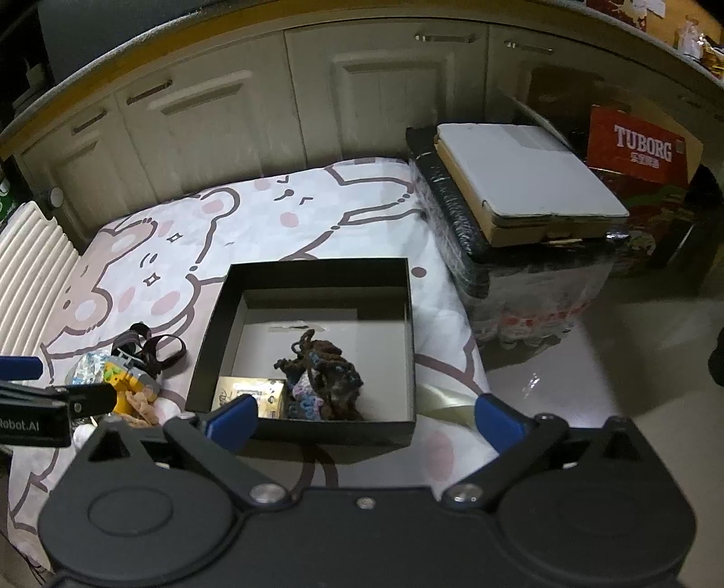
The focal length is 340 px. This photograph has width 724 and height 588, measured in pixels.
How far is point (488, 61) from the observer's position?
0.452 m

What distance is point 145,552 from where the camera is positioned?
1.31 inches

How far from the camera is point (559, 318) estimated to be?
1.434 feet

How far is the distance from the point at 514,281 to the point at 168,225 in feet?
1.951

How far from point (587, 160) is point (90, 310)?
2.784ft

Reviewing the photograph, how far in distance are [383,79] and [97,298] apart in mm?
633

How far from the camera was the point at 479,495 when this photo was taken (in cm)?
5.4

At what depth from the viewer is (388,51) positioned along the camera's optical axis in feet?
1.445

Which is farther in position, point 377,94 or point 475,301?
point 377,94

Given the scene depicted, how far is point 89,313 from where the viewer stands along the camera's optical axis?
0.431 metres

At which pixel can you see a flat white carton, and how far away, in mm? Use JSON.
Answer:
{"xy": [525, 172], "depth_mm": 351}

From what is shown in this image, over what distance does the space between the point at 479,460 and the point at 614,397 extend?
0.361 metres

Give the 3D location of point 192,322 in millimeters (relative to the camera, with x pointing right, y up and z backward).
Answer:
(-230, -11, -396)

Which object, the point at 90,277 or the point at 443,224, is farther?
the point at 90,277

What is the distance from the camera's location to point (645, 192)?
41.6 cm

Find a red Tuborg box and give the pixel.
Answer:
[642, 144]

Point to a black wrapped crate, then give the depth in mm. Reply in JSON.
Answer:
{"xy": [520, 271], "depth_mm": 345}

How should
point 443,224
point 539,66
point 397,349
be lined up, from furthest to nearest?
point 539,66 > point 443,224 > point 397,349

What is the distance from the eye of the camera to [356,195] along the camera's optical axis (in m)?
0.537

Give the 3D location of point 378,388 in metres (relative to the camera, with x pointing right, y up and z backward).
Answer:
(0.010, -0.074, -0.330)
